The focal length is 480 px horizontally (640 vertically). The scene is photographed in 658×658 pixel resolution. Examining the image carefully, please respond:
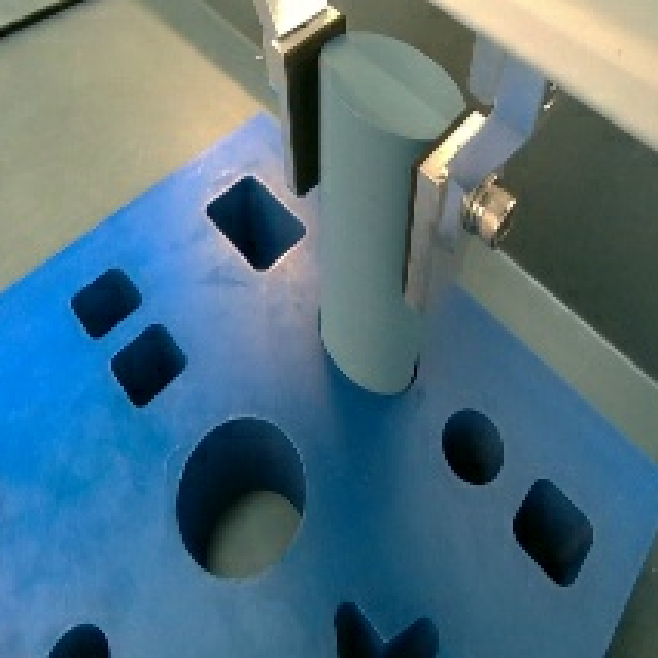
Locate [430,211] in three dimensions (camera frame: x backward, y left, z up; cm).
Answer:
(-11.5, -2.5, 2.1)

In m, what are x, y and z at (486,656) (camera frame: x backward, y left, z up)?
(-0.142, -0.047, -0.073)

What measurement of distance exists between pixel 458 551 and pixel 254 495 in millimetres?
95

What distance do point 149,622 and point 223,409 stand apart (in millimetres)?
56

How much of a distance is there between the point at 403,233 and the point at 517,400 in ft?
0.270

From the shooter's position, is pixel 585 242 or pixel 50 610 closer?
pixel 50 610

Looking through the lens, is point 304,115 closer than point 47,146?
Yes

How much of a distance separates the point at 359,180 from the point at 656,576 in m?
0.167

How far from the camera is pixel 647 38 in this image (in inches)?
2.41

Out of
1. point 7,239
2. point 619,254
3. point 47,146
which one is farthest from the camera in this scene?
point 47,146

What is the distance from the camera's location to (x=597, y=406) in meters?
0.236

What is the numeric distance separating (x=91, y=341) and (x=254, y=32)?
0.261 meters

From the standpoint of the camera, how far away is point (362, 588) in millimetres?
149

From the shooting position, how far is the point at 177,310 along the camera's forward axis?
20.0cm

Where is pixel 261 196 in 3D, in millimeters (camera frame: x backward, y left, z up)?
(-240, 34, 50)

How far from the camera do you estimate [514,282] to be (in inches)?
10.69

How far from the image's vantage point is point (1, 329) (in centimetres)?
19.4

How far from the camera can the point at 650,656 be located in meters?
0.165

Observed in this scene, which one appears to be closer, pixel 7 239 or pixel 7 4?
pixel 7 239

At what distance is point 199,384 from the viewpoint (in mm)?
183

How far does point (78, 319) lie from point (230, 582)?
105 millimetres

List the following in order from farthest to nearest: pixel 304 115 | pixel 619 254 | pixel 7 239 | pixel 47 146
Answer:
pixel 47 146, pixel 7 239, pixel 619 254, pixel 304 115

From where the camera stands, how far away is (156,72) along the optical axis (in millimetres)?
366
